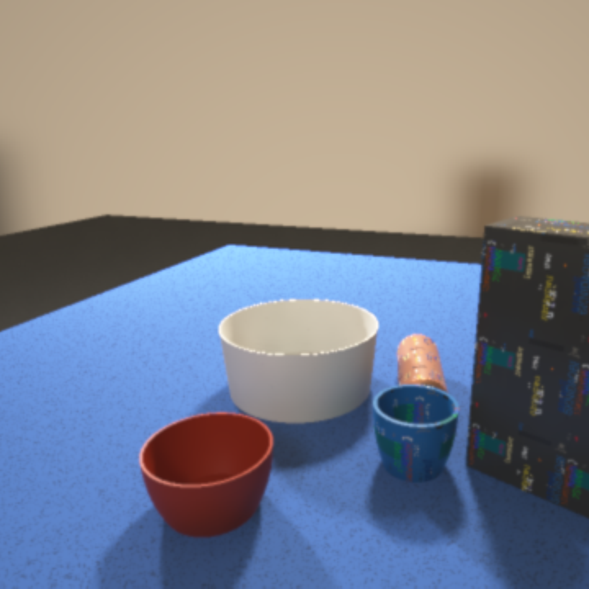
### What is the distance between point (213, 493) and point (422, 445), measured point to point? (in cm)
~17.8 centimeters

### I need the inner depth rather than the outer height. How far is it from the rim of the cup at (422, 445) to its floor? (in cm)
~6.1 centimeters

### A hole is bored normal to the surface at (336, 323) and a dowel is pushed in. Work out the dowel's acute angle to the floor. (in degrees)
~5 degrees

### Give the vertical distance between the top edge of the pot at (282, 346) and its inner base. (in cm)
~7.4 centimeters

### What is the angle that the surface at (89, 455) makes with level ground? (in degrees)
~0 degrees

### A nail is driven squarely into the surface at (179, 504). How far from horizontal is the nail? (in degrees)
~8 degrees

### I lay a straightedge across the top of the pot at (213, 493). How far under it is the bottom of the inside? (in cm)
~5.5 centimeters

